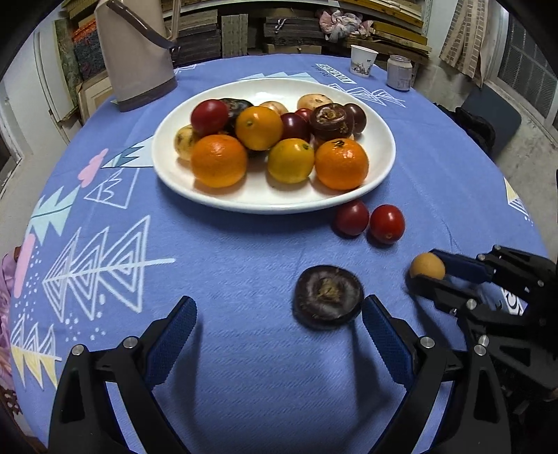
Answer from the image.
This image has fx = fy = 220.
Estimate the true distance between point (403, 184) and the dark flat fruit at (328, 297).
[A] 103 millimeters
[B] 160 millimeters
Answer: B
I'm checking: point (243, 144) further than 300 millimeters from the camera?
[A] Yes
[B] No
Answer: B
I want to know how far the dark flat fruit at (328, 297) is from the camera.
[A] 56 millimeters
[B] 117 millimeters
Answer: B
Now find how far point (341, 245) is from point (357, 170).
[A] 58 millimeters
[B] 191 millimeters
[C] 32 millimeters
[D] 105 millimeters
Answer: A
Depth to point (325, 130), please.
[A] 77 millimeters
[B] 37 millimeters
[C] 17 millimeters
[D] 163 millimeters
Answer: D
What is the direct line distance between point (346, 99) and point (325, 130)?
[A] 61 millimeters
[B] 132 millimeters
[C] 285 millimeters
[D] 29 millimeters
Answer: B
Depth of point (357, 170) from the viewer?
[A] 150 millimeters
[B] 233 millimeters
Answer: A
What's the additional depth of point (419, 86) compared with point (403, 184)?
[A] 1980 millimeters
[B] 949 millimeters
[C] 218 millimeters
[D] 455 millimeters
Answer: B
